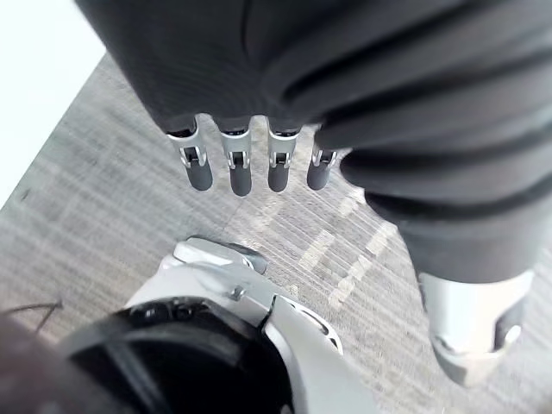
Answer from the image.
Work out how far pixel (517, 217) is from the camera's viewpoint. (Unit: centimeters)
around 6.2 centimeters
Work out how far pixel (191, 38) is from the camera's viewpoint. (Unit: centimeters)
around 6.3 centimeters
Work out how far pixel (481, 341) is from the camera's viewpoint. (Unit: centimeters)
around 9.5 centimeters
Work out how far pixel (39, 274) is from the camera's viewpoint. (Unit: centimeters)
around 56.4 centimeters
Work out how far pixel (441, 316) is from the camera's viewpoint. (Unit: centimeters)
around 9.3 centimeters
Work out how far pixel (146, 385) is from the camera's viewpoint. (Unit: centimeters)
around 6.7 centimeters
